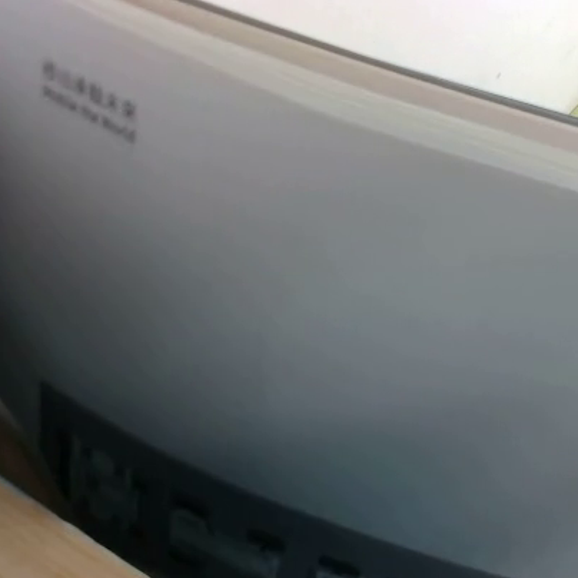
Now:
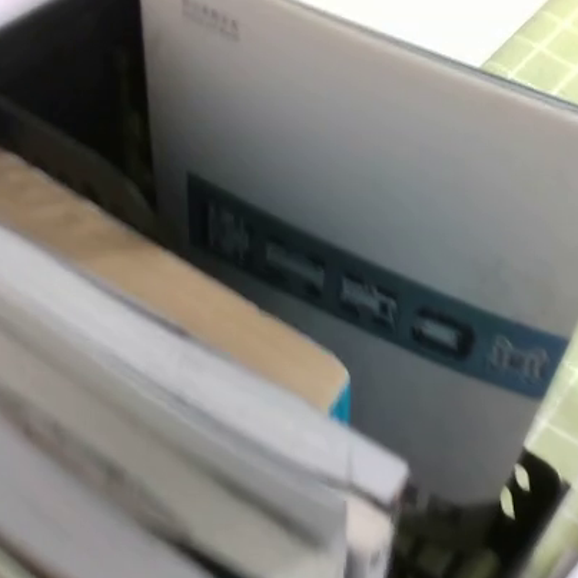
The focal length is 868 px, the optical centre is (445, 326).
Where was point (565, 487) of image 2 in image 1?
out of view
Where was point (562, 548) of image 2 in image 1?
out of view
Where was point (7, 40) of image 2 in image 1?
out of view
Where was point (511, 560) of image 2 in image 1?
out of view
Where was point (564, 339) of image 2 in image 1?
out of view
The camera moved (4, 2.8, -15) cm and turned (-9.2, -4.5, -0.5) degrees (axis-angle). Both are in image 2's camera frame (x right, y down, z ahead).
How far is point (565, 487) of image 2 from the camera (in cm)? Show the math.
Same point in image 1: out of view, so can't triangulate
Depth ~ 48.6 cm
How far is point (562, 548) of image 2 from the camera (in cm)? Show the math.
Same point in image 1: out of view, so can't triangulate
Depth ~ 53.7 cm
